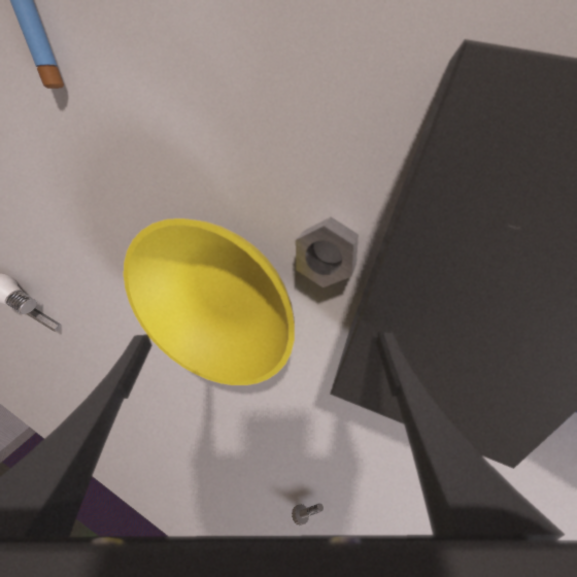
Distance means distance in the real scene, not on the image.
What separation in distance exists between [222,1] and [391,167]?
8.9 centimetres

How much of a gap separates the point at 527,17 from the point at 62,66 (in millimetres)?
191

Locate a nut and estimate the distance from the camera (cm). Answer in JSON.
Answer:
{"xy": [317, 265], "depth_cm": 15.1}

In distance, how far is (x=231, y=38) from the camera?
124mm

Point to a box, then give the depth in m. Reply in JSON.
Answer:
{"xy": [482, 257], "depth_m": 0.089}

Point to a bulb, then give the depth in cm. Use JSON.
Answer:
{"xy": [14, 296], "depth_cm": 24.4}

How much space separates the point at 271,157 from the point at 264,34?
4.3 cm

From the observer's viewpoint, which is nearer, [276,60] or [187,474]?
[276,60]

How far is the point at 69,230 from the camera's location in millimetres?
208

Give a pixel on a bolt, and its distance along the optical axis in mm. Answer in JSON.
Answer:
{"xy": [304, 513], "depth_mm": 261}

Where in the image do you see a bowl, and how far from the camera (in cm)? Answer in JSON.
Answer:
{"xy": [209, 301], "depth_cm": 19.0}

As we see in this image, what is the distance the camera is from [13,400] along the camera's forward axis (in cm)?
38.4

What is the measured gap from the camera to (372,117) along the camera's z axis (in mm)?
121

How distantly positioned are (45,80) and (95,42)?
0.031m

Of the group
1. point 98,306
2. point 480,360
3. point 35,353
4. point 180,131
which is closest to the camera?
point 480,360

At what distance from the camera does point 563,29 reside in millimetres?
94

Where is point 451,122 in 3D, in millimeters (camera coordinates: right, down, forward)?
(39, -40, 77)

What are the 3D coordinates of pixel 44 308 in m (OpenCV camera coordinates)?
(-0.201, 0.017, 0.263)

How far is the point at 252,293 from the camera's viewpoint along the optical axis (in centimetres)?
17.6

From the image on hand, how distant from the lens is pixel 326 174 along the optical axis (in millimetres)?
137

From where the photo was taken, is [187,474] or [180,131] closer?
[180,131]

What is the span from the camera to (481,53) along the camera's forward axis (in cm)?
6.9
